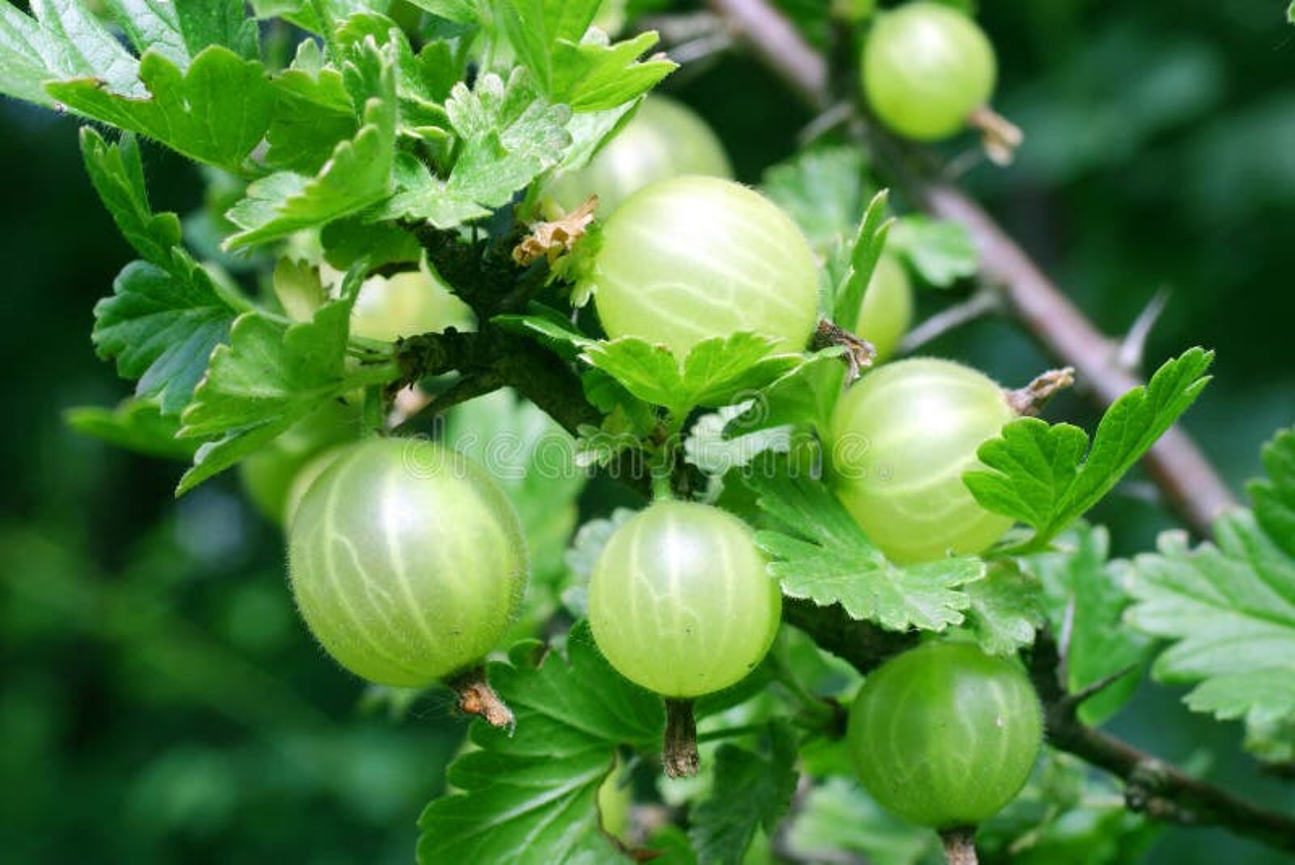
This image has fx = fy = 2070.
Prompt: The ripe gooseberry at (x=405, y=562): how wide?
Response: 1.7 centimeters

